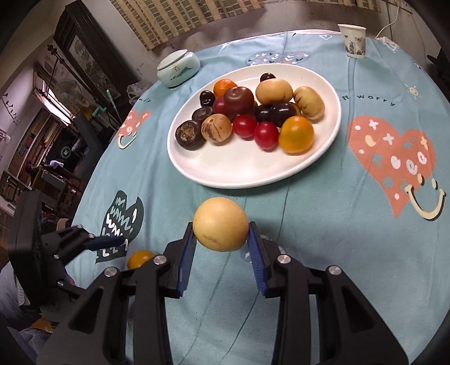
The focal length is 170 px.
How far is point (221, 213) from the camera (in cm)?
10.2
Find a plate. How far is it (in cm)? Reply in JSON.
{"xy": [239, 168], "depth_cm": 20.7}
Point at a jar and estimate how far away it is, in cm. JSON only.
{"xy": [178, 67], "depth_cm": 39.4}
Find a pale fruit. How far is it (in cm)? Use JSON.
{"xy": [221, 223], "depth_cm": 10.0}
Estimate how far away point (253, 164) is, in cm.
20.3
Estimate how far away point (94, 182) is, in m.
0.375
